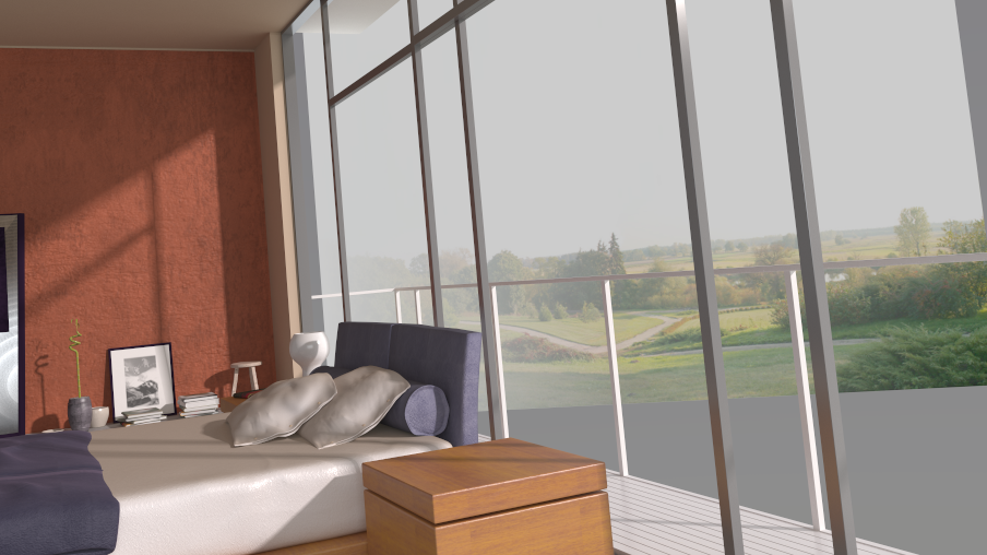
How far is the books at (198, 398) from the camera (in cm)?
723.3
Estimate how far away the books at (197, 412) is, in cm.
720.1
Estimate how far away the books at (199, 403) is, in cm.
722.5
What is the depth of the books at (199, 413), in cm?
722.3
